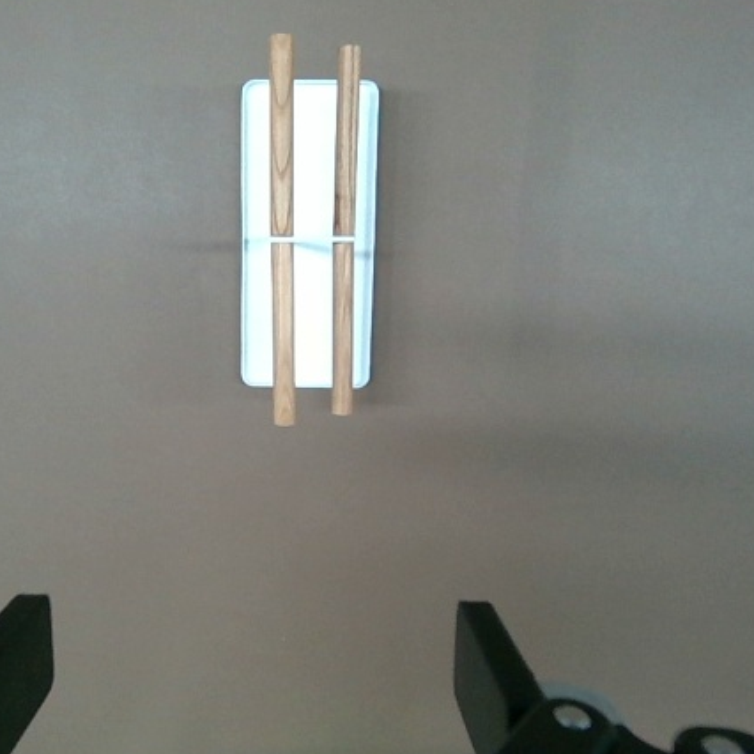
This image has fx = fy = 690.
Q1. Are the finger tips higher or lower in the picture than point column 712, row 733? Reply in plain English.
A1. The finger tips are higher in the picture.

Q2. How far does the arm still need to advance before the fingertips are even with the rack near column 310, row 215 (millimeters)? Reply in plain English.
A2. Projected onto the approach axis, the distance from the fingertips to the rack near column 310, row 215 comes to 377 mm.

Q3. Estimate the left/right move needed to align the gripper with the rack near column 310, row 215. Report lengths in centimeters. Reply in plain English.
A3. With respect to the gripper tips, the lateral displacement of the rack near column 310, row 215 is 2.0 cm to the right.

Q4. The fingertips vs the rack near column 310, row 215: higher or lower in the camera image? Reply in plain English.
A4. In the camera image, the fingertips appear lower than the rack near column 310, row 215.

